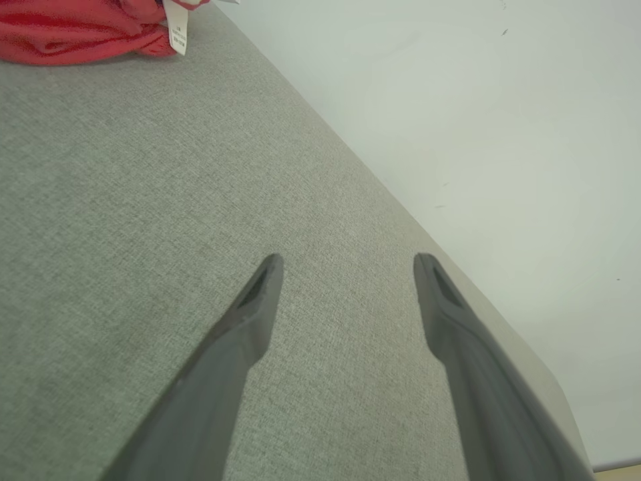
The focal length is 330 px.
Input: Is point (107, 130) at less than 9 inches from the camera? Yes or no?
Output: yes
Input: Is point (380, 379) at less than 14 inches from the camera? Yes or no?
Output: yes
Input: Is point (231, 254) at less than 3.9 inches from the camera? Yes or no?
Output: no
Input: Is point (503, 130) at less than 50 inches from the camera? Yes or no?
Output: yes
